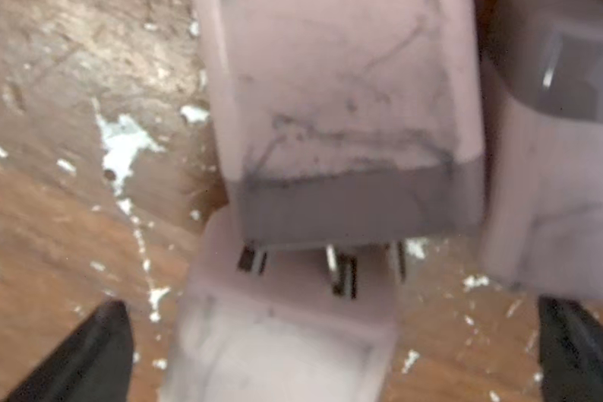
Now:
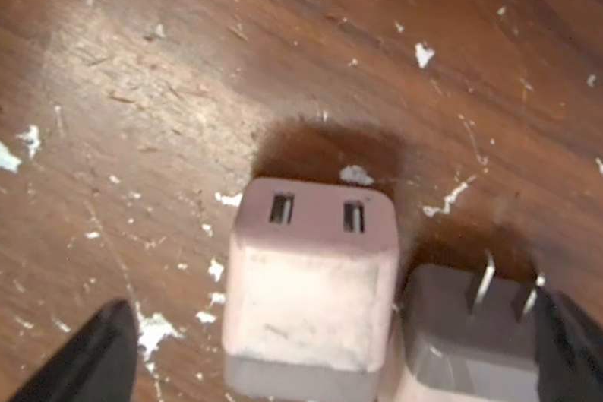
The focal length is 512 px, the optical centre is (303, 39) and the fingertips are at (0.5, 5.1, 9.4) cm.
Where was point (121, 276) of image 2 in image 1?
[67, 56]
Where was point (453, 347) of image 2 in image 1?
[594, 32]
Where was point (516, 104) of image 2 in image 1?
out of view
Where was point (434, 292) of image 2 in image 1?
out of view
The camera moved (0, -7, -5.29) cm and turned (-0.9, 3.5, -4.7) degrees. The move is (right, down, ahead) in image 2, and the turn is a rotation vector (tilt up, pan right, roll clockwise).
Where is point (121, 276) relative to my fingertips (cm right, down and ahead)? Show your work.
Match in image 1: (67, 56)
Lens distortion: small
Corrected for the turn = (67, 56) rotated by (0.9, -3.5, 4.7) degrees = (28, 27)
Disparity in y = 27 - 276 = -249 px
Pixels from centre = 27 - 39 = -12 px
Depth = (focal length × move down - pixels from centre × move ahead) / disparity = (512 × (-7) - (-12) × (-5.29)) / (-249) = (-3584 - 63.48) / (-249) = -3647.48 / (-249) = 14.6 cm
Right of the camera ≈ -5.2 cm
Down from the camera ≈ 6.3 cm
Offset = (right, down, depth) - fingertips = (-5.2, 6.3, 14.6) - (0.5, 5.1, 9.4) = (-5.7, 1.2, 5.2) cm
Between the fingers? no
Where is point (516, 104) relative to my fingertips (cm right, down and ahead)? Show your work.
Match in image 1: out of view, so can't triangulate
Estimated depth ≈ 13.3 cm
Right of the camera = (x - centre x) × depth / focal length = (516 - 303) × 13.3 / 512 = 5.5 cm
Down from the camera = (y - centre y) × depth / focal length = (104 - 39) × 13.3 / 512 = 1.7 cm
Offset = (right, down, depth) - fingertips = (5.5, 1.7, 13.3) - (0.5, 5.1, 9.4) = (5.0, -3.4, 3.9) cm
Between the fingers? no
